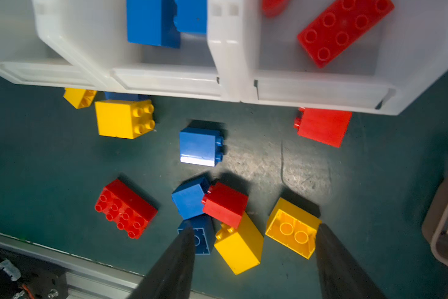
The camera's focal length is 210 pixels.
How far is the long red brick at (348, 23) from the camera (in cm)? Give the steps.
True size ≈ 3.1 cm
Opposite edges: (331, 4), (360, 36)
Size in pixels = √((360 - 331)² + (36 - 4)²) = 43 px
Depth = focal length · true size / size in pixels = 210 · 3.1 / 43 = 15.1 cm
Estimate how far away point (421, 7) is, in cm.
12.2
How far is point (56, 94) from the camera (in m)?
0.243
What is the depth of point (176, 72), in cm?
16.4
